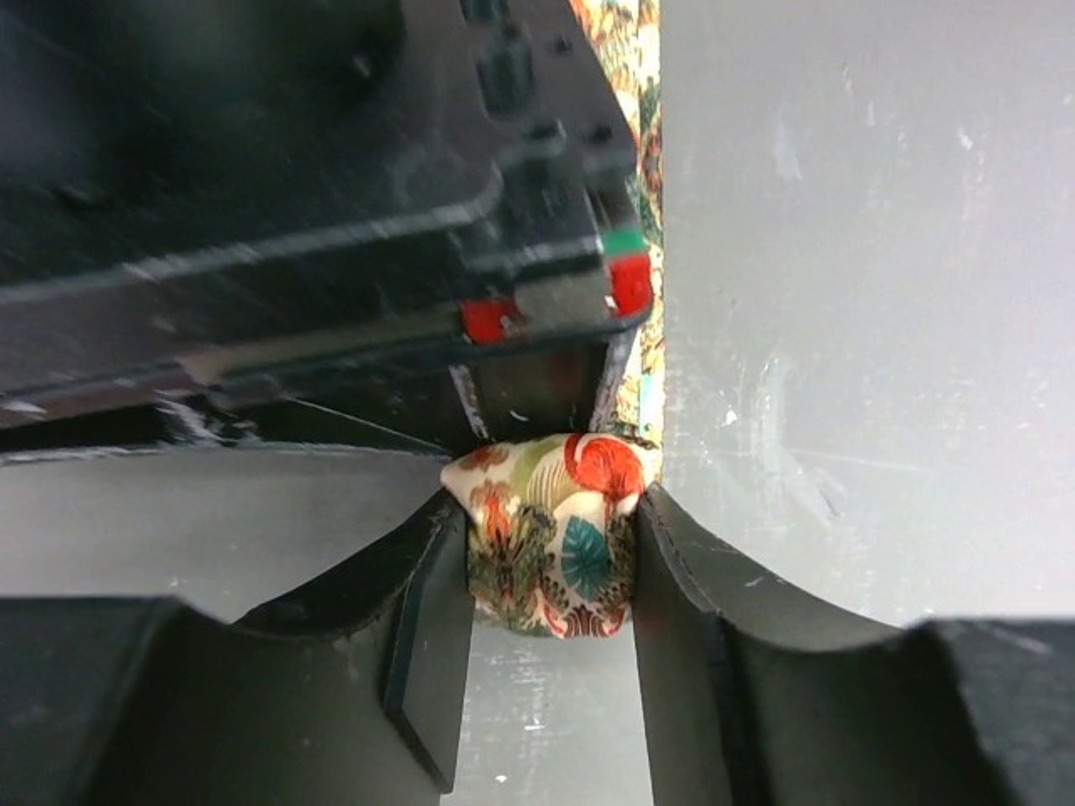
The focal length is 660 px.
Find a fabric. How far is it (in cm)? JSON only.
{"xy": [550, 502], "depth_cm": 11.9}
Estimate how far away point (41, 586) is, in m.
0.15
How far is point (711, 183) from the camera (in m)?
0.16
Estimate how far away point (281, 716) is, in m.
0.05
